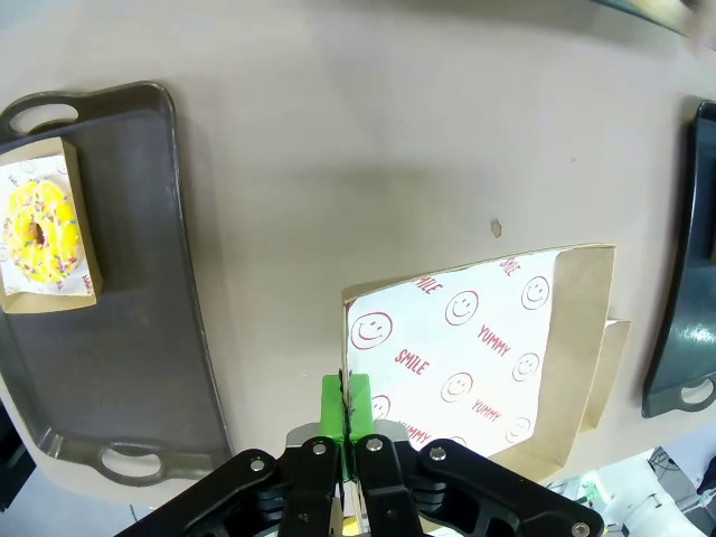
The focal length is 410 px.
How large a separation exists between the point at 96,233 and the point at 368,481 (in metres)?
0.33

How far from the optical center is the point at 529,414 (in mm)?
212

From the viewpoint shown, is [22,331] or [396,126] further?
[22,331]

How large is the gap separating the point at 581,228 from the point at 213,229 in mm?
328

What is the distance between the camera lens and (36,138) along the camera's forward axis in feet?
0.89

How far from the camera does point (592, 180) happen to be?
323 millimetres

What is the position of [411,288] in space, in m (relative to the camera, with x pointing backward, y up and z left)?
(-0.158, -0.006, -0.021)

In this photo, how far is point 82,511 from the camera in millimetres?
1623

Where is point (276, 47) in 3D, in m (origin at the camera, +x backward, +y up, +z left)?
(-0.273, 0.173, 0.062)

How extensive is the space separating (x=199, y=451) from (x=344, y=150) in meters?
0.34

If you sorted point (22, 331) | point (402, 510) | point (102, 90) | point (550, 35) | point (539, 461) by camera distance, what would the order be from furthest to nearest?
1. point (22, 331)
2. point (550, 35)
3. point (102, 90)
4. point (539, 461)
5. point (402, 510)

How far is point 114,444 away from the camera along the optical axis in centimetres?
38.5

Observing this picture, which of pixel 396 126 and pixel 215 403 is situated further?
pixel 215 403

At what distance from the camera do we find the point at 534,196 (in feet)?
1.07

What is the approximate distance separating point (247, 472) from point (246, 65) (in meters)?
0.29

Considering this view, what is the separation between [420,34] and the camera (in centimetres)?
27.6

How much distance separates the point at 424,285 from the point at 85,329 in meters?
0.35

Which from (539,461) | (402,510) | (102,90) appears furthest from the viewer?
(102,90)

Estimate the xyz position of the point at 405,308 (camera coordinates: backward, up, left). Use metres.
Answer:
(-0.161, -0.014, -0.019)

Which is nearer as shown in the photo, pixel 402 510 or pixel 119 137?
pixel 402 510

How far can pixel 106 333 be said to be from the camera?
33.8cm

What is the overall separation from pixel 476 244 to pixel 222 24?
0.28m

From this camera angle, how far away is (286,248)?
1.073 feet
